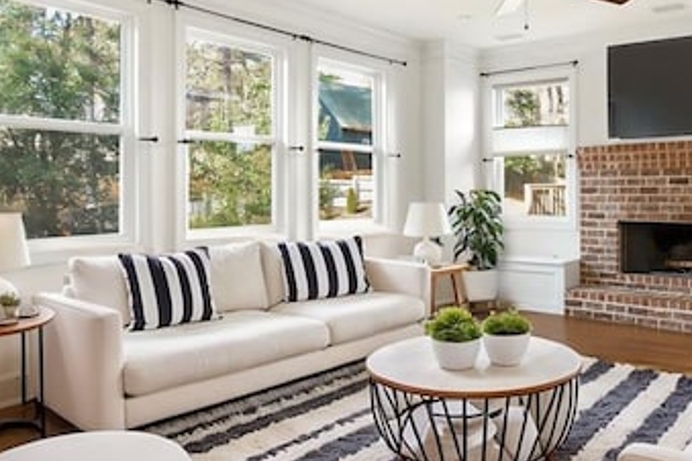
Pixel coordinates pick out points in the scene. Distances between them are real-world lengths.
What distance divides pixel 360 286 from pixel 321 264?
34cm

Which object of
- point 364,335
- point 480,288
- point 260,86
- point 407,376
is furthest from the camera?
point 480,288

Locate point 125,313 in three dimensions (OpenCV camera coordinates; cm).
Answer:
(-114, 42, 365)

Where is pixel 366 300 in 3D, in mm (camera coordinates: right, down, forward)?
(157, 462, 4356)

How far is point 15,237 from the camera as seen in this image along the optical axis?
3.22 meters

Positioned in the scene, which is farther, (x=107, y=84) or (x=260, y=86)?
(x=260, y=86)

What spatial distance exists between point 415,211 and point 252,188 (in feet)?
4.40

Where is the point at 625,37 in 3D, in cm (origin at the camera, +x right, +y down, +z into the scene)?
(257, -177, 548)

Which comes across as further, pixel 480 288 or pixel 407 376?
pixel 480 288

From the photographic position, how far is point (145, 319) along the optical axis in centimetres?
365

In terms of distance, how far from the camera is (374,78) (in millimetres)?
6027

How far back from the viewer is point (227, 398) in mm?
3491

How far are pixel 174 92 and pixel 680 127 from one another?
4099 mm

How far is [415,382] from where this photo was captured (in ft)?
8.15

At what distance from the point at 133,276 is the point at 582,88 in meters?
4.35

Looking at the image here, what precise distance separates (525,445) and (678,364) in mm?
2045

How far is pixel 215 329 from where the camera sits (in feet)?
12.0

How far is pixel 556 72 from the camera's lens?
238 inches

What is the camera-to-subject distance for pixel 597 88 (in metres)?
5.76

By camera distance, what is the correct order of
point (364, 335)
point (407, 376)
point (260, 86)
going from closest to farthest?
point (407, 376) → point (364, 335) → point (260, 86)

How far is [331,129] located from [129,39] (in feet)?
6.20

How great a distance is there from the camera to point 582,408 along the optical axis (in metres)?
3.28
